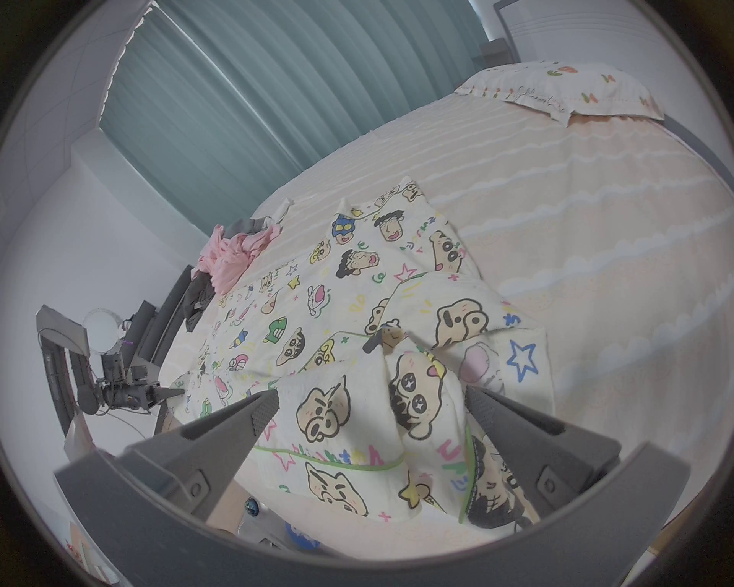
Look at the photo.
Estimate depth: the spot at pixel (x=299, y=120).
110.3 cm
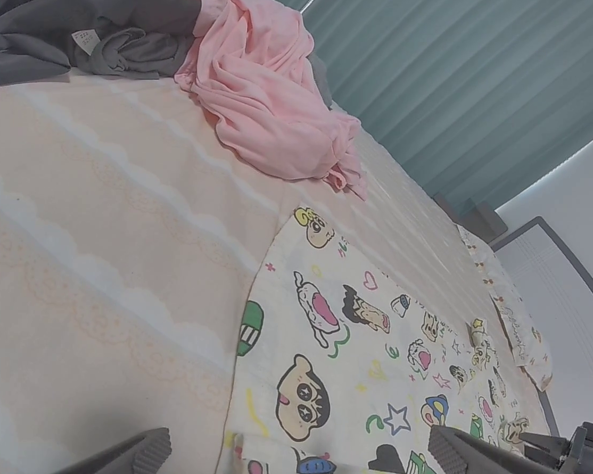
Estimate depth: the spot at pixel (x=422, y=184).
165.6 cm
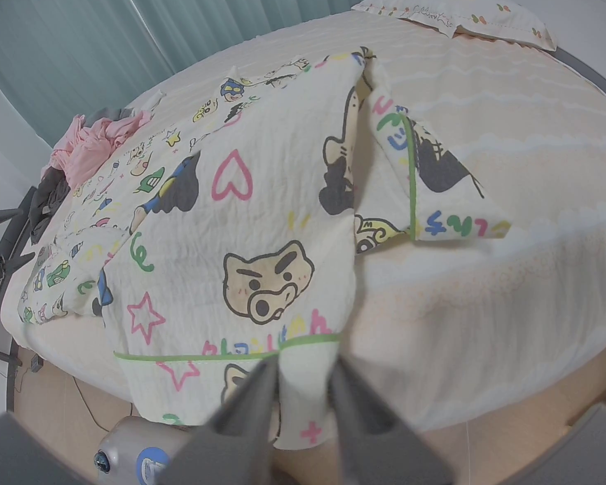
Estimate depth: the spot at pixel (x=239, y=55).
57.2 cm
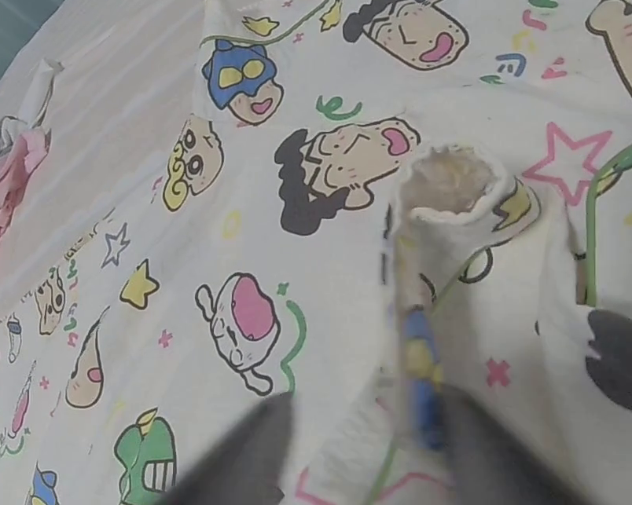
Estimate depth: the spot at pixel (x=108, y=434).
18.3 cm
